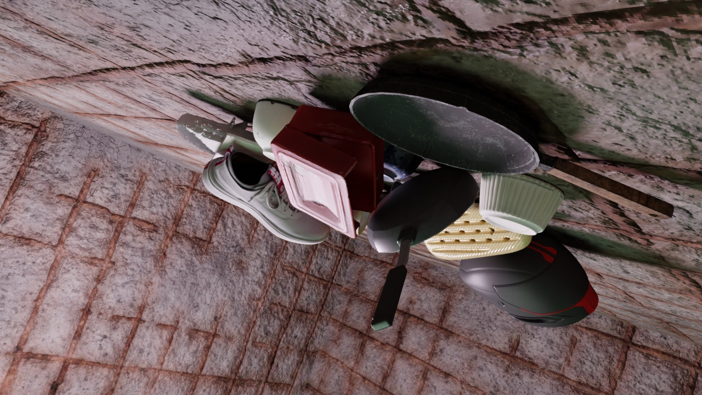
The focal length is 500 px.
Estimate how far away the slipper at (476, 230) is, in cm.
94.2
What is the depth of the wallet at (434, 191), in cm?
86.5
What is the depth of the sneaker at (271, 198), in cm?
92.1
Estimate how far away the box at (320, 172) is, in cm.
69.7
